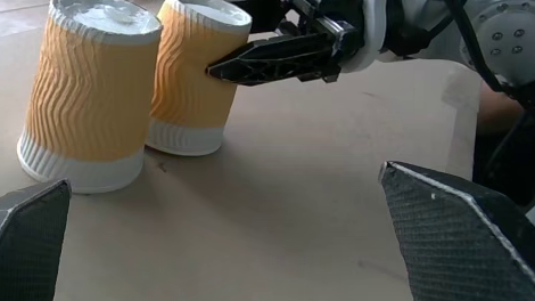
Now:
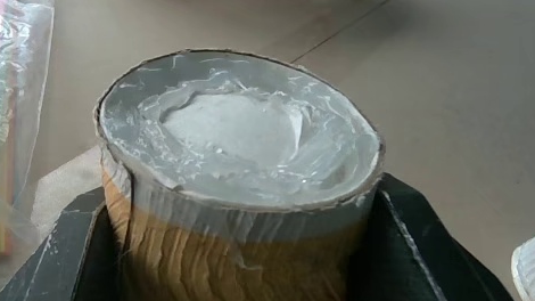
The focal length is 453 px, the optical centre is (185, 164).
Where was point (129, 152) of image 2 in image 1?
out of view
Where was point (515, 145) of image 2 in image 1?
hidden
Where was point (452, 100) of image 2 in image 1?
hidden
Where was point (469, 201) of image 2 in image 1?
hidden
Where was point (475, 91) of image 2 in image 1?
hidden
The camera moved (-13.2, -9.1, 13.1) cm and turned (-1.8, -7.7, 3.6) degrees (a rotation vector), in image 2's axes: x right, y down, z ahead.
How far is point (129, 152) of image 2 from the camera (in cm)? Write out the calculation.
Match in image 1: out of view, so can't triangulate
Estimated depth ≈ 7.2 cm
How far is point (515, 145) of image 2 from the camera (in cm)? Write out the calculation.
Match in image 1: hidden, so can't triangulate
Estimated depth ≈ 24.9 cm
